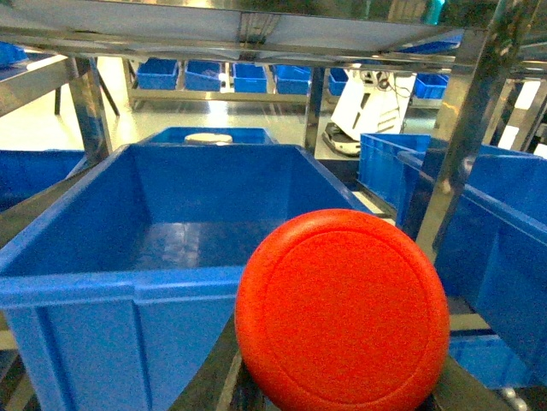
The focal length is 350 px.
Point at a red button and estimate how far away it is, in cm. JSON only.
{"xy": [342, 311], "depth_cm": 6.2}
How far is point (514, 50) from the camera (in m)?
0.304
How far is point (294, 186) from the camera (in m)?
0.695
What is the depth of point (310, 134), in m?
1.093
